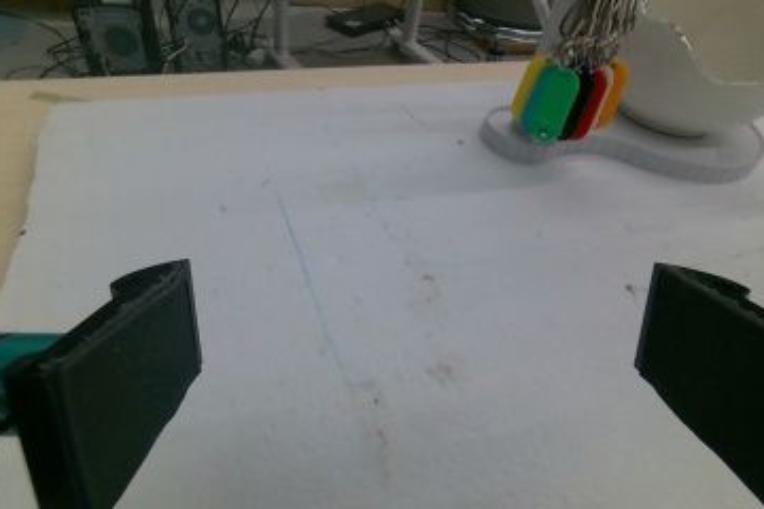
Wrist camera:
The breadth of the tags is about 0.045 m.
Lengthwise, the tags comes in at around 0.066 m.
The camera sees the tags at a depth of 0.288 m.
